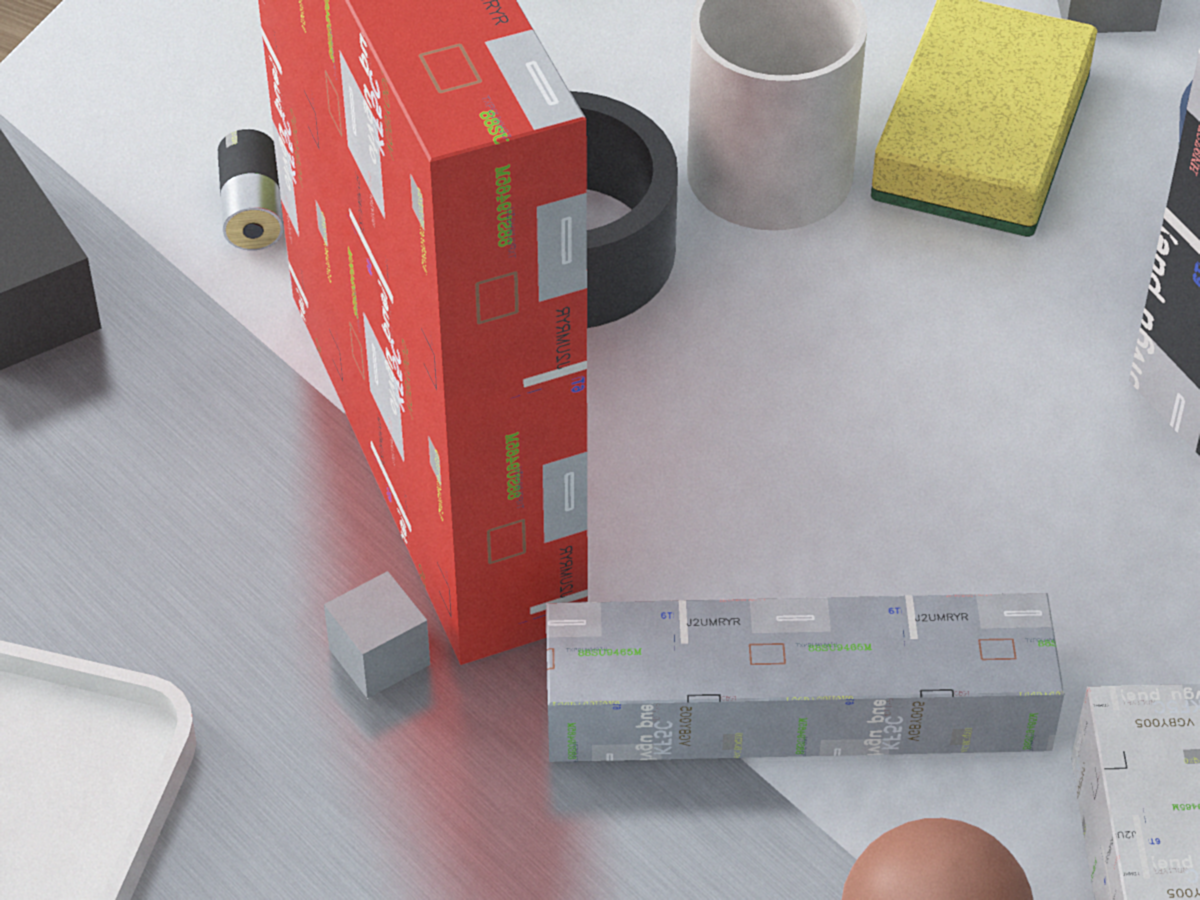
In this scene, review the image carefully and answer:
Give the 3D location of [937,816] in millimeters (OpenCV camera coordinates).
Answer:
(124, 134, 1039)

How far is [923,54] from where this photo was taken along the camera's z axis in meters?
1.266

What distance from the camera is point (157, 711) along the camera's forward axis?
3.494 ft

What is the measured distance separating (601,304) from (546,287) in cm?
24.5

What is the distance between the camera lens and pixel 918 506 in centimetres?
113.4

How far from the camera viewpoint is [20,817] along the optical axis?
103.4 centimetres

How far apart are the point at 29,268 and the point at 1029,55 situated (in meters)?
0.450

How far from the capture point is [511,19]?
0.924 metres

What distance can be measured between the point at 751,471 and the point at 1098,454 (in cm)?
14.2

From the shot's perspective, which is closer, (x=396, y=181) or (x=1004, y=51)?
(x=396, y=181)

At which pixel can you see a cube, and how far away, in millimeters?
[377,634], 1057 millimeters

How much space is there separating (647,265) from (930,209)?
0.449 ft

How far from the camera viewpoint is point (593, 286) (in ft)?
3.868

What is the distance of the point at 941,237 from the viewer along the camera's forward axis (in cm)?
123.3

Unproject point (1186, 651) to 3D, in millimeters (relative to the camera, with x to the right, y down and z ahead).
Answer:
(225, 77, 1088)

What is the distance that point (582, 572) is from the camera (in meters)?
1.068

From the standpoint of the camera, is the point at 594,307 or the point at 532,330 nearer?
the point at 532,330

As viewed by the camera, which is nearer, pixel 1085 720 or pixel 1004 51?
pixel 1085 720
